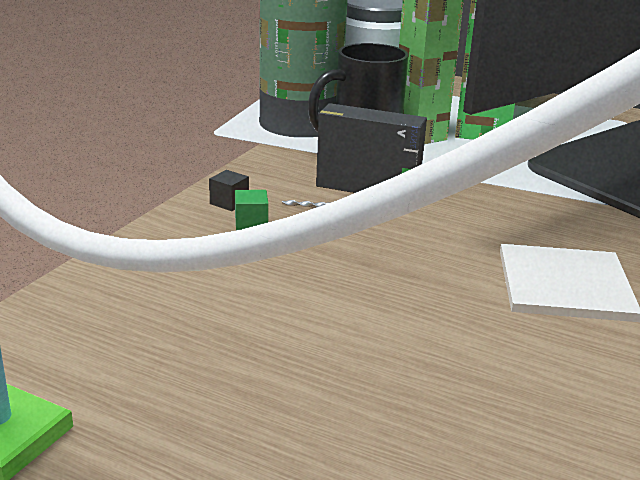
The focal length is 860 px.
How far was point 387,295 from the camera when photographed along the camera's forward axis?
2.037 ft

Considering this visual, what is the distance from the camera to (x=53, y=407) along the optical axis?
47.4cm

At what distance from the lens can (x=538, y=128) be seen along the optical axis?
253 mm

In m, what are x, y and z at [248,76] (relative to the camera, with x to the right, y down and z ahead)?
(-0.300, -0.685, 3.604)

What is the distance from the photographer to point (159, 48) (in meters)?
3.924

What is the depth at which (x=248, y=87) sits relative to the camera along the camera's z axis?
3.475 meters

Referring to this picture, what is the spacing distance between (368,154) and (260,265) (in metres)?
0.163

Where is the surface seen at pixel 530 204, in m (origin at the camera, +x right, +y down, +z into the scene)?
(0.188, -0.032, 0.768)

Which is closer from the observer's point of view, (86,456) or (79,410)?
(86,456)

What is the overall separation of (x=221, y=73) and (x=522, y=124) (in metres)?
3.468

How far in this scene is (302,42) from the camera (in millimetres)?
842

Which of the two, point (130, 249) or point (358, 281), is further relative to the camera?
point (358, 281)

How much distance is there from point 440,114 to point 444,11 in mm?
105

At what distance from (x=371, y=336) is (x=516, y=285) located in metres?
0.125

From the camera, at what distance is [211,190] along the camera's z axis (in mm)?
735

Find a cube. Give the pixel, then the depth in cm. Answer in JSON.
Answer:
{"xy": [226, 188], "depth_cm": 72.5}

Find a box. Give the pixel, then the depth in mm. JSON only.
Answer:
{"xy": [366, 146], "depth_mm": 750}

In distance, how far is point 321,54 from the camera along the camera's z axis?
0.852 metres

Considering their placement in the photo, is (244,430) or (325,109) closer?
(244,430)
